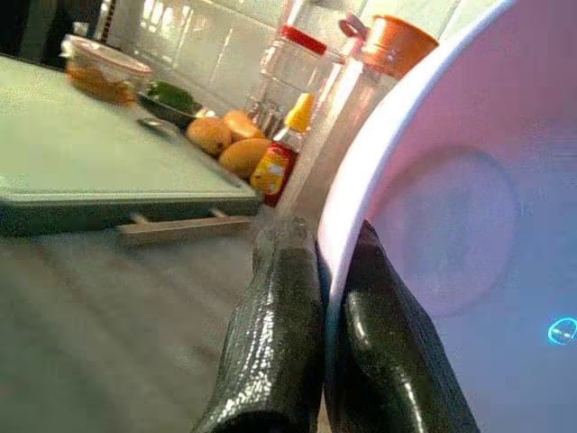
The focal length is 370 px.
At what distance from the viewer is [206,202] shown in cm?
38.4

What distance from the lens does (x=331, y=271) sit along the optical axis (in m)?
0.07

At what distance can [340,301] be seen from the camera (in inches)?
2.58

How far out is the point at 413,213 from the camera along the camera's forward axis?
0.12 m

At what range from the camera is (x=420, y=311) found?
0.06 metres

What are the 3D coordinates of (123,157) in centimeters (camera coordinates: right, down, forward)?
(-17.5, -5.8, 38.1)

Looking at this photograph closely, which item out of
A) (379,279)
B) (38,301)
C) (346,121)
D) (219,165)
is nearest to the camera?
(379,279)

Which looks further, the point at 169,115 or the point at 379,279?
the point at 169,115

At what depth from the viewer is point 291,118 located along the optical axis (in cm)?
48.8

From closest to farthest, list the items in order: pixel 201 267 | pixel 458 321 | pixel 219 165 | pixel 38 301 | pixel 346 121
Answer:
1. pixel 458 321
2. pixel 38 301
3. pixel 201 267
4. pixel 346 121
5. pixel 219 165

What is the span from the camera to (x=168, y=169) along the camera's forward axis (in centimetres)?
40.7

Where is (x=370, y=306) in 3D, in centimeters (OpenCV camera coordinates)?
(1.4, 1.6, 6.1)

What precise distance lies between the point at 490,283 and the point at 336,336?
10.2cm

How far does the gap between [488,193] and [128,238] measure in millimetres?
248

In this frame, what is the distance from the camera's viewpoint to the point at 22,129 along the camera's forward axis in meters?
0.34

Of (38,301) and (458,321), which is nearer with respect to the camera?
(458,321)

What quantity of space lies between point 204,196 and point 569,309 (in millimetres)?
319

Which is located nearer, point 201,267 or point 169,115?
point 201,267

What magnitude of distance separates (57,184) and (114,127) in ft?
0.66

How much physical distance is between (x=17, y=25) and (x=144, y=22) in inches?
11.78

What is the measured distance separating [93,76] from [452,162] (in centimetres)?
53.2

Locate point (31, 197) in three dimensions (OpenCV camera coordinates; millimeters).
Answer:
(-176, -10, 245)

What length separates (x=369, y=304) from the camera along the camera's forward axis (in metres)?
0.06
